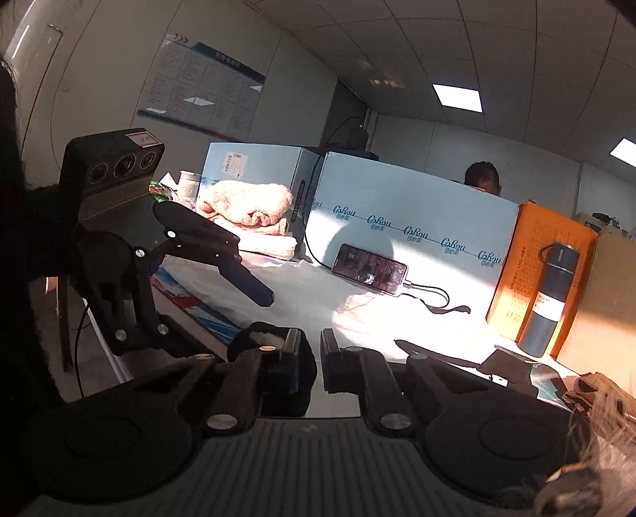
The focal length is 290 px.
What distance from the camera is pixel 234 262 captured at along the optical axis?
0.218m

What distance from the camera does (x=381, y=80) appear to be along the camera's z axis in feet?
10.179

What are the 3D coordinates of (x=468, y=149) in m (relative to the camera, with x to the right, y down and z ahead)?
(2.228, -1.606, 3.538)

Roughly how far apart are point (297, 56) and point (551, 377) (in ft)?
11.377

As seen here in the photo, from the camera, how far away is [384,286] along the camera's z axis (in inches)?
24.78

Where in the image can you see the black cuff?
(274, 338)

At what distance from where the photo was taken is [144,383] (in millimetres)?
65

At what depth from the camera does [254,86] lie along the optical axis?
8.113 feet

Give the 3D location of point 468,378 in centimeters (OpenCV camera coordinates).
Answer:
(4.4, 3.2, 6.9)

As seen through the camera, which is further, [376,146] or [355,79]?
[376,146]

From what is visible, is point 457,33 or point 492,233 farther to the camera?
point 457,33

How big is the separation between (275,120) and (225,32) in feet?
3.657

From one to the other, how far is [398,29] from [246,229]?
99.01 inches

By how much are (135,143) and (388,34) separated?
9.454 feet

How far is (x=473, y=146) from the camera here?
3.483 metres

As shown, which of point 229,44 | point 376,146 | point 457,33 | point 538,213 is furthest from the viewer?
point 376,146

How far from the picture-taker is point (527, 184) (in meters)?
3.087

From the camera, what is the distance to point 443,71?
2346 mm
